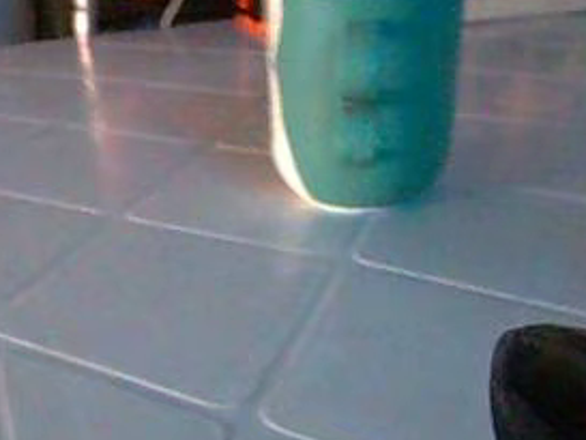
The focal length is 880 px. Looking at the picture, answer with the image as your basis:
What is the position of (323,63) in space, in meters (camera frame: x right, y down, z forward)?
(0.010, -0.061, 0.352)

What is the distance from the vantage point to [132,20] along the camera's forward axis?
0.820 meters

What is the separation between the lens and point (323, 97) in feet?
1.174

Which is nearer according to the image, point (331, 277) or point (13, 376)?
point (13, 376)

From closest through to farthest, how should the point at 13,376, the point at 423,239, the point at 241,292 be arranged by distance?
the point at 13,376
the point at 241,292
the point at 423,239

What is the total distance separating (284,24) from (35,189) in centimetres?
15.4

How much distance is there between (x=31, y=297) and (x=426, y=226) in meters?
0.166

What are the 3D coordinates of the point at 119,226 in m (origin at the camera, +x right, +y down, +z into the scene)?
(-0.077, 0.003, 0.380)

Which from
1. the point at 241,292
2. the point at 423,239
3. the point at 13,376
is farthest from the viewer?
the point at 423,239

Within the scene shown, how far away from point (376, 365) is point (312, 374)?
2.0cm

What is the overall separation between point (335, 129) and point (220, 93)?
24.5 cm

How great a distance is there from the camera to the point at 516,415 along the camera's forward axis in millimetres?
100

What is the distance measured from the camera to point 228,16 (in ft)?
2.790

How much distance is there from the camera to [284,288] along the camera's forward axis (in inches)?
12.77

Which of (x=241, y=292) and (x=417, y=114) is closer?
(x=241, y=292)

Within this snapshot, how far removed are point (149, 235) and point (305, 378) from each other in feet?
0.422

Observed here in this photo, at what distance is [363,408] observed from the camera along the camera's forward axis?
0.831 ft

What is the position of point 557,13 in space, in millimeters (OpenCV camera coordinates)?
(218, -172, 791)

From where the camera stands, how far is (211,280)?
1.082 ft

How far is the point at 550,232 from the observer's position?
1.215 feet

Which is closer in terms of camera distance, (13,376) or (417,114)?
(13,376)

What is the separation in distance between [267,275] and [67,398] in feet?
0.337

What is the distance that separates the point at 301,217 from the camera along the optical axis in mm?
385
